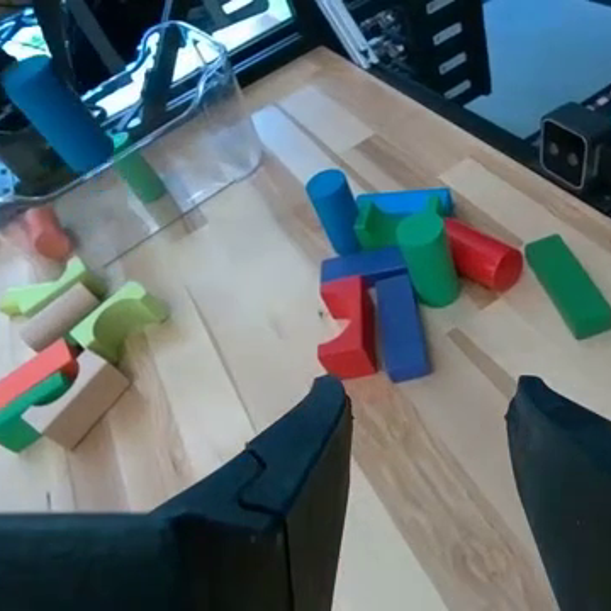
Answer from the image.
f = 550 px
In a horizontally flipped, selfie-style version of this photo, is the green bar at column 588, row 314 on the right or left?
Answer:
left
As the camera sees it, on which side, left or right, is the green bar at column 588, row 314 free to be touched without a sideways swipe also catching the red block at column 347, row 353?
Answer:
right
